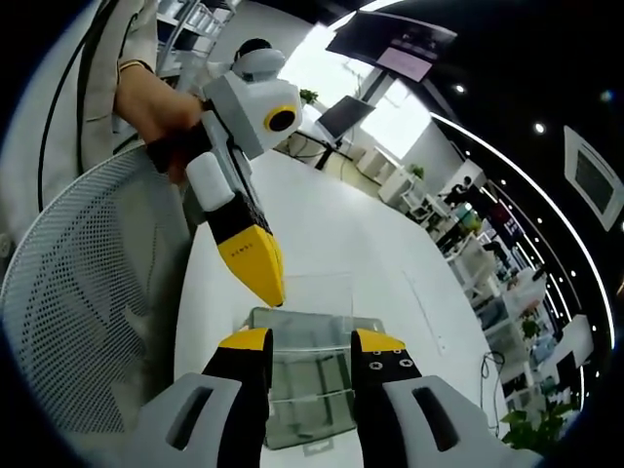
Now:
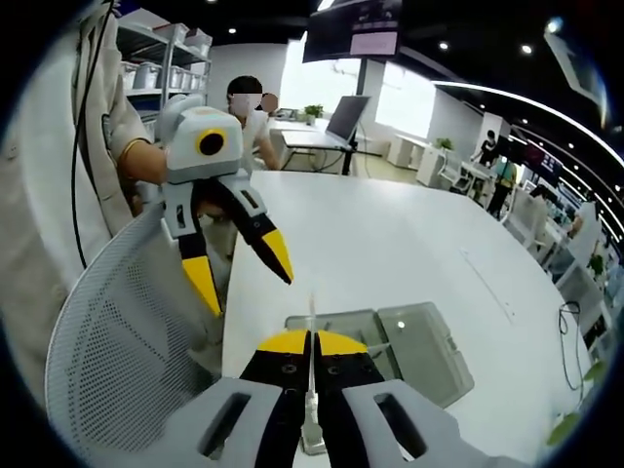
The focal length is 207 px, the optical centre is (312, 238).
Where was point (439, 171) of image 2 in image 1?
[402, 193]
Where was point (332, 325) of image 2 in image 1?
[293, 322]
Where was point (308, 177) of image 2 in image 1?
[286, 161]
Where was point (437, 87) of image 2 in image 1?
[433, 119]
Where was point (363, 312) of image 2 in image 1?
[323, 316]
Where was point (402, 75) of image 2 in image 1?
[405, 96]
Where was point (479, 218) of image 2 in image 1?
[429, 252]
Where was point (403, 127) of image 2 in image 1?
[384, 142]
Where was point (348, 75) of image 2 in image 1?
[355, 76]
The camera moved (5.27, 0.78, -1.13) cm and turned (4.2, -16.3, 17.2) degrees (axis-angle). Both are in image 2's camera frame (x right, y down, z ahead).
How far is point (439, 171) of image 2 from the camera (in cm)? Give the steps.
Match in image 1: (402, 193)
Lens distortion: too large to triangulate
Estimated depth ≈ 309.8 cm
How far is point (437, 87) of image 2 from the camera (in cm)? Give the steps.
Match in image 1: (433, 119)
Lens distortion: too large to triangulate
Estimated depth ≈ 355.5 cm
